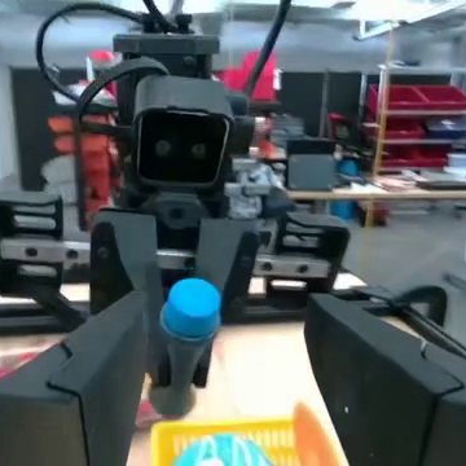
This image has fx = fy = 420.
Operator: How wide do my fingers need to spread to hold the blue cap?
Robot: 0.7 in
